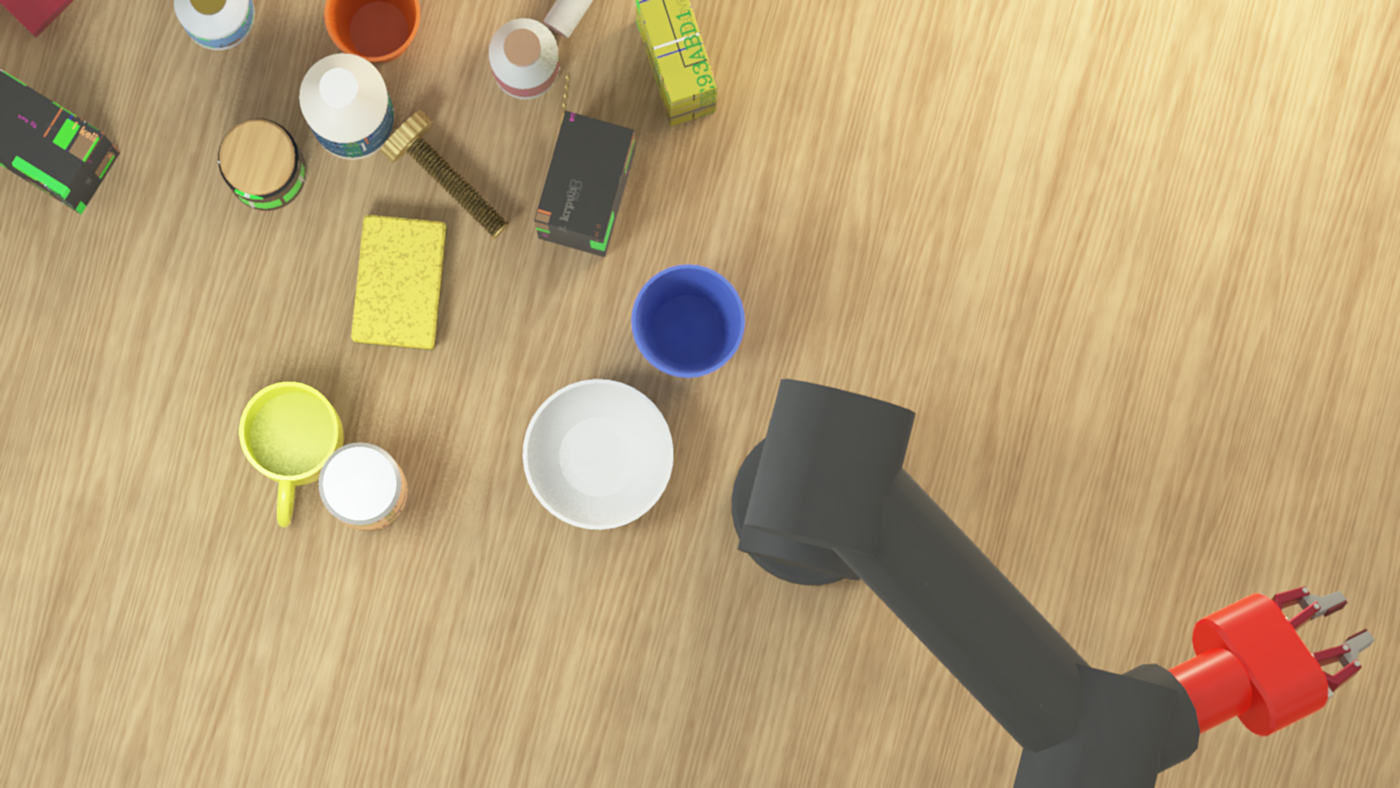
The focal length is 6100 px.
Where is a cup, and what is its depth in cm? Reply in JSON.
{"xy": [688, 320], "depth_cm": 500.7}
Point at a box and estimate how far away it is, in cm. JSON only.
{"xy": [585, 183], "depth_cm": 485.2}
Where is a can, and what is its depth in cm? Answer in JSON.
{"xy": [363, 486], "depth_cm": 487.9}
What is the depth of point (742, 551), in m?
4.907
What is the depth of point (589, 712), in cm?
499.1
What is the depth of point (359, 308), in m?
4.980
